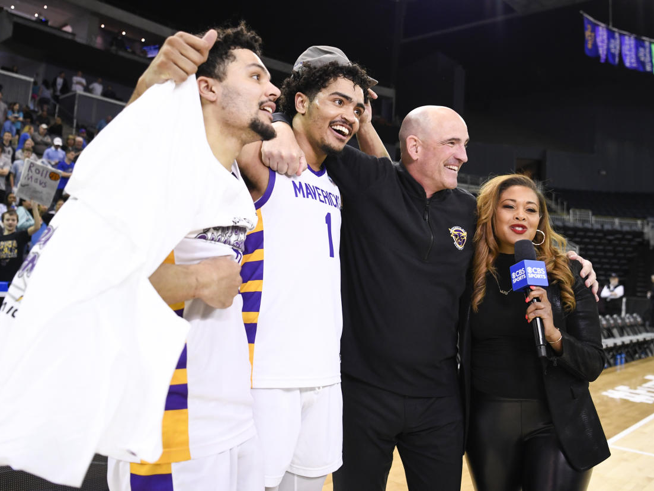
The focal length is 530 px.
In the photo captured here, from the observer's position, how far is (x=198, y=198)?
123 centimetres

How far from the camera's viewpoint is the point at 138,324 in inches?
41.6

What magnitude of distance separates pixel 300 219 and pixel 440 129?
850 millimetres

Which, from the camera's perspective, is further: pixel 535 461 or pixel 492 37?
pixel 492 37

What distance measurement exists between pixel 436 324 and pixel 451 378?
0.82ft

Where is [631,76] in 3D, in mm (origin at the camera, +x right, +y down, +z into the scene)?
(12731, -7065, 22357)

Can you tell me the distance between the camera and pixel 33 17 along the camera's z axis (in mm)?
17135

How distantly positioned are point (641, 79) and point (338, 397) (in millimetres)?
25563

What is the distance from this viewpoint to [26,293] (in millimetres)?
1027

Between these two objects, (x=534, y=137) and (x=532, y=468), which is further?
(x=534, y=137)

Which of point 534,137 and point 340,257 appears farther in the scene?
point 534,137

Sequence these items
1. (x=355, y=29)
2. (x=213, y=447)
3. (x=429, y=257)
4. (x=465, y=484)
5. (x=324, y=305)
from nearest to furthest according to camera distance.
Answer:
(x=213, y=447)
(x=324, y=305)
(x=429, y=257)
(x=465, y=484)
(x=355, y=29)

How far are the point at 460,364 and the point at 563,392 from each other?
1.32ft

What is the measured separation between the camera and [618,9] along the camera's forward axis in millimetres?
17881

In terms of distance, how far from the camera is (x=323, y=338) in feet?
5.96

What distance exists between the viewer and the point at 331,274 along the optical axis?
1904 millimetres

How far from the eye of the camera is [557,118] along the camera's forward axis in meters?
23.9

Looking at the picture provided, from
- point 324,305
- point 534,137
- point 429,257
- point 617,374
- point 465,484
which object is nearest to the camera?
point 324,305

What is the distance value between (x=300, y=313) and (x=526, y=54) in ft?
73.2

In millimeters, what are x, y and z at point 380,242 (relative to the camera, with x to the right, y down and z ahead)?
(217, -13, 2186)

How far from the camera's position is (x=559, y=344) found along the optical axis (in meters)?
2.03

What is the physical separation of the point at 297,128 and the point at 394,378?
1067 millimetres

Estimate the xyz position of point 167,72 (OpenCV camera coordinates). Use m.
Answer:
(-0.37, -0.41, 1.26)
